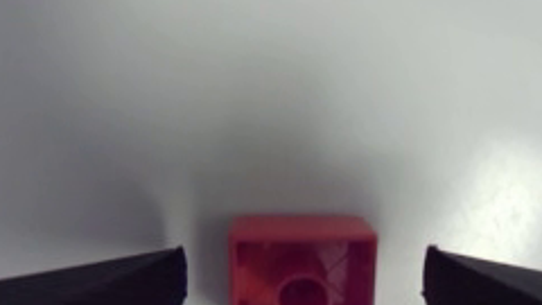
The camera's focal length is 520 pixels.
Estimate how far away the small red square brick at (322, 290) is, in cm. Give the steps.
True span: about 3.3 cm
Edge pixels: (229, 290), (373, 290)
Span in the image = 373 - 229 = 144 px
Distance from the camera = focal length * true span / span in the image = 520 * 3.3 / 144 = 11.9 cm
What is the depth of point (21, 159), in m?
0.12
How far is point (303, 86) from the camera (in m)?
0.13
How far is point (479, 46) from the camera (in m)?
0.13
